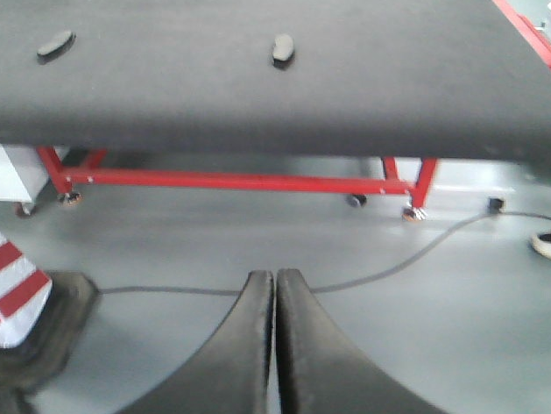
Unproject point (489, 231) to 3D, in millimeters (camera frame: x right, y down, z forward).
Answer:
(771, 90, 1579)

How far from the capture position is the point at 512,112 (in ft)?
2.13

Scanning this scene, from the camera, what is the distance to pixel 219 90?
0.65 meters

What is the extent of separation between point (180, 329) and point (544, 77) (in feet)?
3.58

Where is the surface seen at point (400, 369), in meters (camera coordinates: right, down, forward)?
(0.341, 0.442, 1.202)

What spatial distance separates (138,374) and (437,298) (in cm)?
91.0

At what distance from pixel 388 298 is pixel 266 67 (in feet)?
3.03

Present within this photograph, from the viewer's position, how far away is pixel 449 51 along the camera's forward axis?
73.6 cm

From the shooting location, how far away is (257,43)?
0.76 meters

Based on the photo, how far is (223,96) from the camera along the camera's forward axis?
642 mm

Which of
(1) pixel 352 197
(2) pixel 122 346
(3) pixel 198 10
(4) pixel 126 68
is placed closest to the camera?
(4) pixel 126 68

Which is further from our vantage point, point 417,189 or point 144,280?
point 417,189

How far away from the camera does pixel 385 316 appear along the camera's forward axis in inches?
52.11

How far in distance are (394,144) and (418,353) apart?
0.81 meters

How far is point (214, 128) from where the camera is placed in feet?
2.08

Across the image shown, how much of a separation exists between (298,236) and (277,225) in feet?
0.30

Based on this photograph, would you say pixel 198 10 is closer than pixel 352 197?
Yes

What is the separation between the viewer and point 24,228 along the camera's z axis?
1.61m

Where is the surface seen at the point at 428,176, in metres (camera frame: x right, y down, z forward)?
(0.532, -0.106, 1.507)

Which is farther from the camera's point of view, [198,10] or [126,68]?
[198,10]

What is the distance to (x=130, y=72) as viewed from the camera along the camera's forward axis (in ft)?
2.27

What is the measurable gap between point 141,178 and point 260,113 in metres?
1.11

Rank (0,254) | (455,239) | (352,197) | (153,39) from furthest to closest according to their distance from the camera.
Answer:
(352,197), (455,239), (0,254), (153,39)
